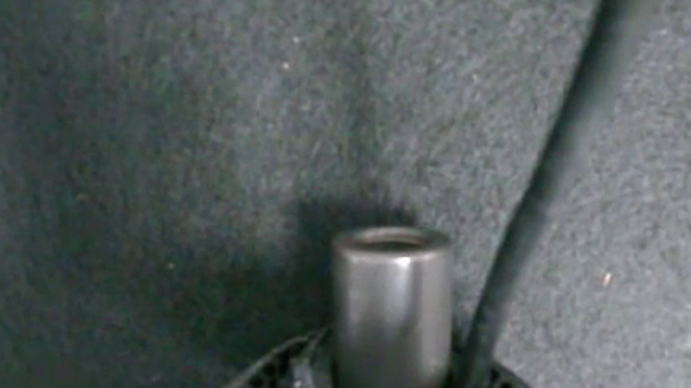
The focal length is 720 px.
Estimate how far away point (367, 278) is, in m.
0.102
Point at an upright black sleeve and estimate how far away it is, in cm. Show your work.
Position in the image: (390, 329)
Edge pixels: (334, 351), (450, 351)
Span in the image = 450 - 334 = 116 px
Physical span: about 1.8 cm
Depth = focal length * physical span / span in the image = 720 * 1.8 / 116 = 11.2 cm
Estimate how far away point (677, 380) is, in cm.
12.4
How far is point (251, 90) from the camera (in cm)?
12.0
